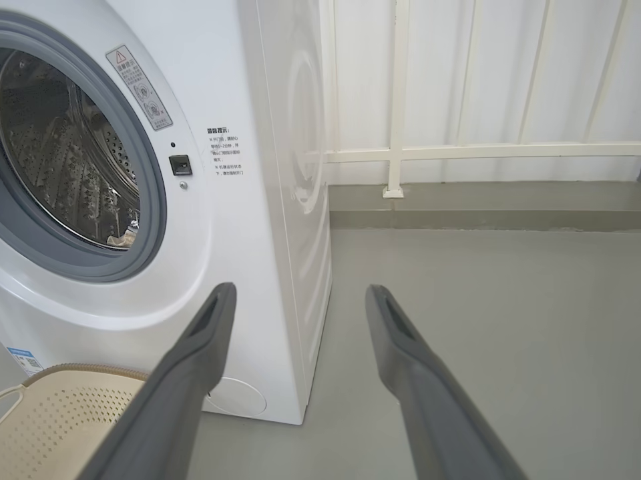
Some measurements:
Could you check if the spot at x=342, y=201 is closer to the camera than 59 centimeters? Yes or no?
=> No.
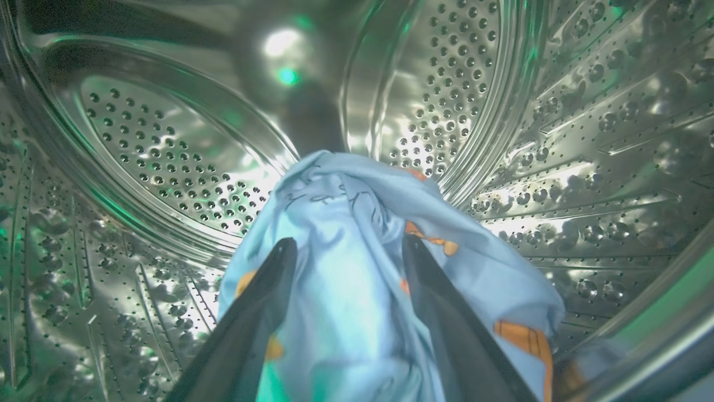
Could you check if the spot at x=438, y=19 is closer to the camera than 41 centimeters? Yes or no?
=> Yes.
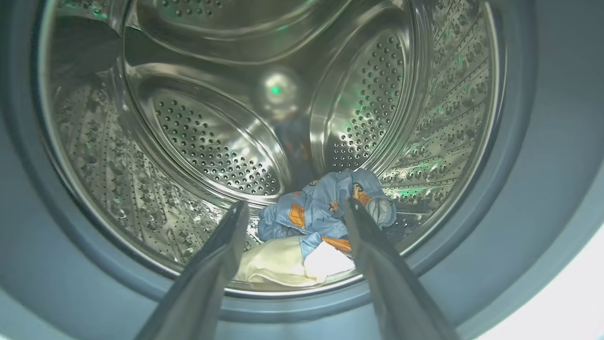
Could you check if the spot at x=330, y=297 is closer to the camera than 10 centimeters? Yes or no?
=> No.
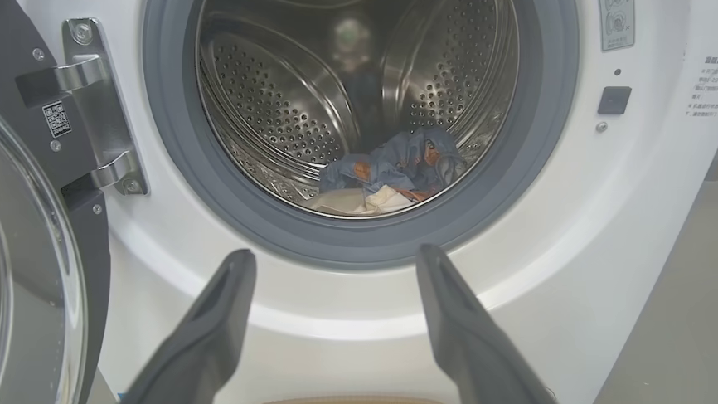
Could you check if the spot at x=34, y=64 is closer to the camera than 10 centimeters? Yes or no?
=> No.
